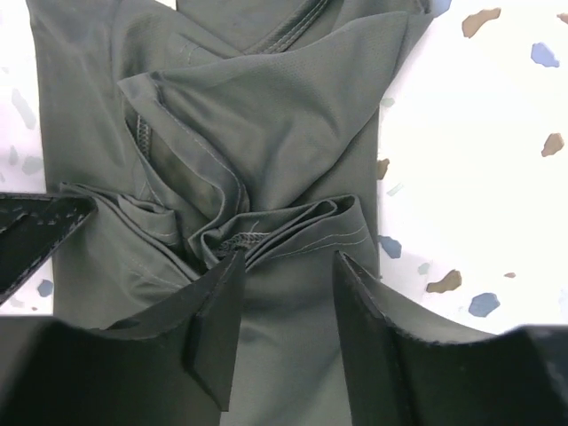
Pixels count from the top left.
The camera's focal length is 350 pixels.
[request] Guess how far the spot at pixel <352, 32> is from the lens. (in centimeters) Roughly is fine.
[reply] Roughly 17 centimeters from the viewpoint.
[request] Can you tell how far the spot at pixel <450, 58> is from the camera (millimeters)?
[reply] 175 millimeters or so.
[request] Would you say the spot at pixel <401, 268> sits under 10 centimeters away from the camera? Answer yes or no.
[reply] no
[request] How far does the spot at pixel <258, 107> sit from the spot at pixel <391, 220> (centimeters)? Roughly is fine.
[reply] Best guess: 10 centimeters.
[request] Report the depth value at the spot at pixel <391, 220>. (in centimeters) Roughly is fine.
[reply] 19 centimeters, roughly.
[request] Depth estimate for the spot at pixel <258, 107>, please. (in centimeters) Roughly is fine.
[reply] About 19 centimeters.
